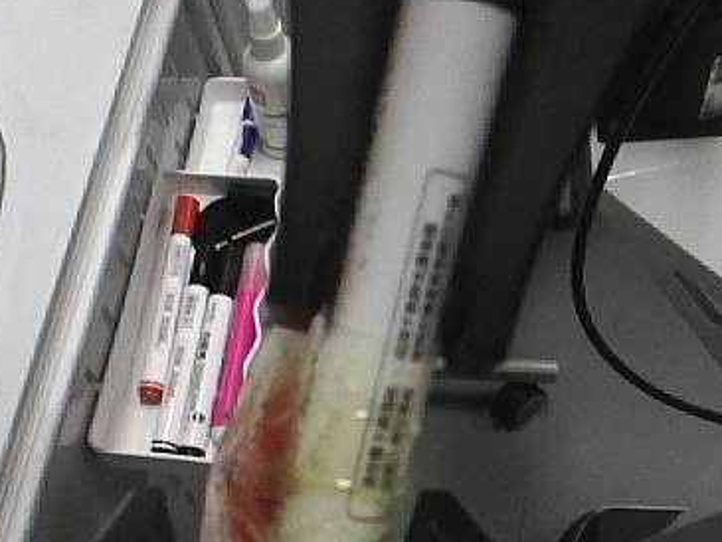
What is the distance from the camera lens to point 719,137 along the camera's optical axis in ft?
1.693

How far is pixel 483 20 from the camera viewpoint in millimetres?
109

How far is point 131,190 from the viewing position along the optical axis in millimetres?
469

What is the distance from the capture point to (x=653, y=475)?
123.9 cm

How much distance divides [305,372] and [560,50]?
1.85 inches

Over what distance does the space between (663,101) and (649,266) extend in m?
0.093

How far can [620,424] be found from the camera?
1.273 metres

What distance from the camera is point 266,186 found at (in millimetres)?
625

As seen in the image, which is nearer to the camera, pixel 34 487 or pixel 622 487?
pixel 34 487

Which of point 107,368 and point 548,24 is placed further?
point 107,368

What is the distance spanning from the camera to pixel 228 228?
618 mm

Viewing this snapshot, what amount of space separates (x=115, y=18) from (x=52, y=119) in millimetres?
77

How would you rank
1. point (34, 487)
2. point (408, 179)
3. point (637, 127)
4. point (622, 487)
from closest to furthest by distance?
1. point (408, 179)
2. point (34, 487)
3. point (637, 127)
4. point (622, 487)

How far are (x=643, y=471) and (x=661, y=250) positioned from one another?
79.6 cm

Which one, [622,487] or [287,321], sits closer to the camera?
[287,321]

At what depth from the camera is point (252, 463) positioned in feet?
0.429

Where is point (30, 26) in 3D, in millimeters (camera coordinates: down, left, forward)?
(-115, 156, 454)

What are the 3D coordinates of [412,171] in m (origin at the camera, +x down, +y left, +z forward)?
(-0.011, -0.006, 0.108)

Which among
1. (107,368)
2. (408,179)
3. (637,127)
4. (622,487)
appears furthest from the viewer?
(622,487)

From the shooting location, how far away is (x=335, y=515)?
122 mm

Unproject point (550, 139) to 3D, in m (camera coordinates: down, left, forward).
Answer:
(-0.014, -0.020, 0.108)
